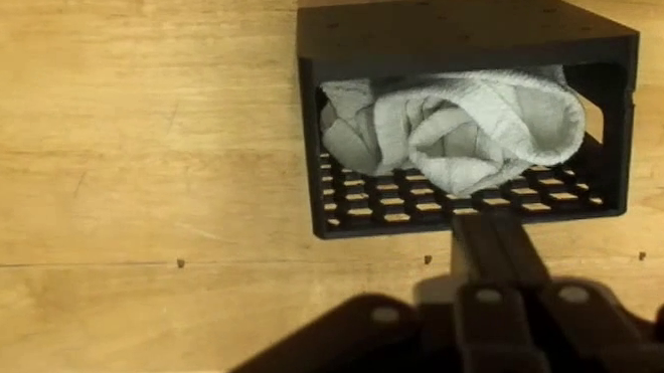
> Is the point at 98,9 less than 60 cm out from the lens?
Yep
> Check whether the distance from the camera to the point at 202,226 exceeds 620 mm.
Nope
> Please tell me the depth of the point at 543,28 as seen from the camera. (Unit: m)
0.30 m
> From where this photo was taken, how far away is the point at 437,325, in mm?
127 mm
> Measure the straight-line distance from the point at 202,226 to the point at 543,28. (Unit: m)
0.24 m
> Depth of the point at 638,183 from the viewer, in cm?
45 cm
